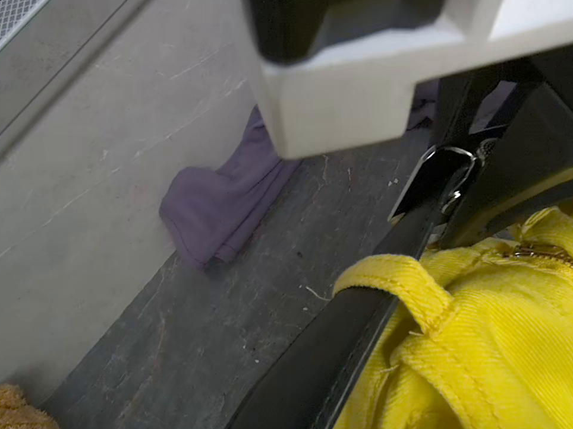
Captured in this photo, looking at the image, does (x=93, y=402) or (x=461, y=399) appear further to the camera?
(x=93, y=402)

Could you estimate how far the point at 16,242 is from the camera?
1.567ft

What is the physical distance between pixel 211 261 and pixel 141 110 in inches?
7.31

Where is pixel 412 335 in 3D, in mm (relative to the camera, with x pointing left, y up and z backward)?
(-37, -33, -111)

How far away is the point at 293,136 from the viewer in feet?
0.24

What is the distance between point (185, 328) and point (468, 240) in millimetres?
411

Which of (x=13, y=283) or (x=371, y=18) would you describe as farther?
(x=13, y=283)

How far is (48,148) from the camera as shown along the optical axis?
462 millimetres

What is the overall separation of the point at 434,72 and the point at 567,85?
48 millimetres

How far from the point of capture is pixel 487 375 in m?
0.10

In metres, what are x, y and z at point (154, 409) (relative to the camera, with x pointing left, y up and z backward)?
(0.145, -0.207, -0.455)

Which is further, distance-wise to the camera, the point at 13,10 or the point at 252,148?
the point at 252,148

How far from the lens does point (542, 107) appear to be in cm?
9.4

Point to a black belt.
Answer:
(289,403)

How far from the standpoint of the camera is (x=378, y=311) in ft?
0.34

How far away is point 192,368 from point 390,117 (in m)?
0.44

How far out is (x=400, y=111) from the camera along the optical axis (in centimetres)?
7.1

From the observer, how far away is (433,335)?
10.8 cm
